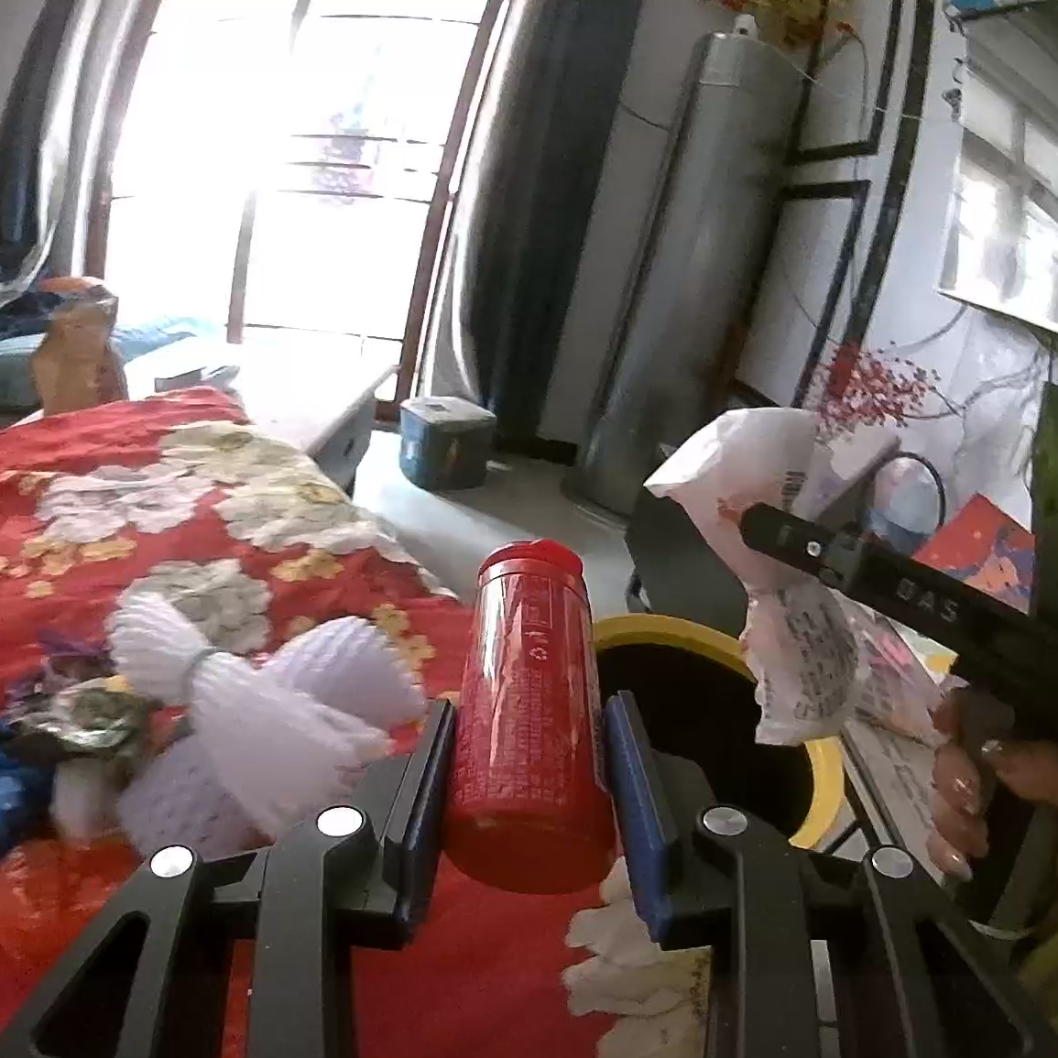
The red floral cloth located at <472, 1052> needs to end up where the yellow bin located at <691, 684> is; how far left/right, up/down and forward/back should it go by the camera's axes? 0.182 m right, 0.068 m up, 0.385 m forward.
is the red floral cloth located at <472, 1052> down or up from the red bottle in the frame Down.
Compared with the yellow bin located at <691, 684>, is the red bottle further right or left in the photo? Left.
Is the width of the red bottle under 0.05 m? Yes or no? Yes.
